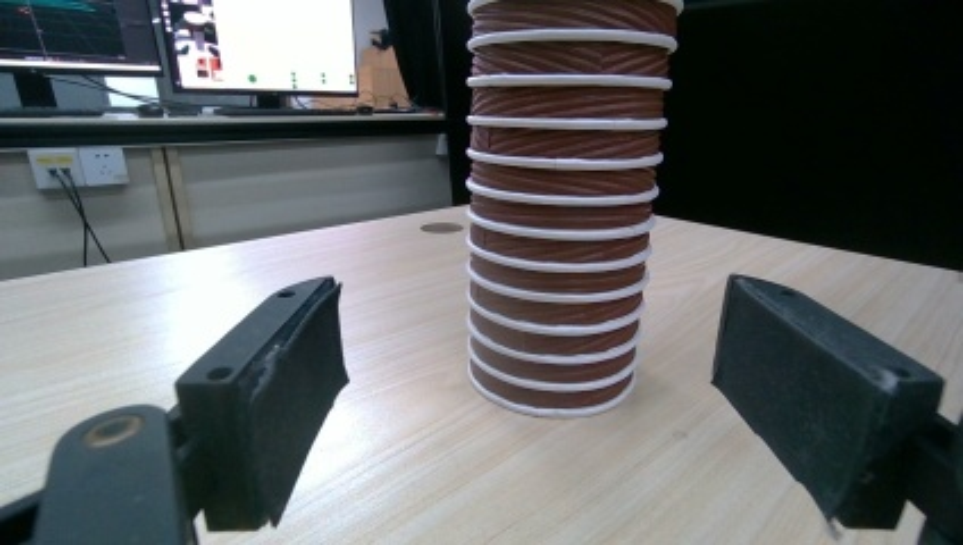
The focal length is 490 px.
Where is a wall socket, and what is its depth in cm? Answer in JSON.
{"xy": [80, 166], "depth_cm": 111.0}
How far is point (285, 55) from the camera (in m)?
1.598
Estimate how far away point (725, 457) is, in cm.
19.6
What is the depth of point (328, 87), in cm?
169.9
